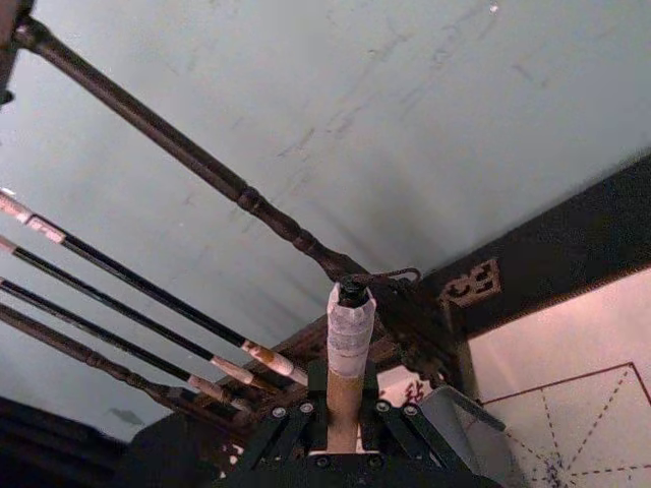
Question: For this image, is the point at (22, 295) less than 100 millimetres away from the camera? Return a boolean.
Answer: False

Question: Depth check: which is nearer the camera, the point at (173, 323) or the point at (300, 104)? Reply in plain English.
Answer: The point at (300, 104) is nearer.

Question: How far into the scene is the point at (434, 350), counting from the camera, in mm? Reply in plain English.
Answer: The depth is 271 millimetres.

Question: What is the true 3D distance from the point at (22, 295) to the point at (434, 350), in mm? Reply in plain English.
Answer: Roughly 295 millimetres in a straight line.

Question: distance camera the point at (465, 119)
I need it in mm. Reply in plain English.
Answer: Estimated at 291 millimetres.

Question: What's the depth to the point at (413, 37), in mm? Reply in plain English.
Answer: Estimated at 258 millimetres.

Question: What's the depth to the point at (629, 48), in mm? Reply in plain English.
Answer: About 246 millimetres.

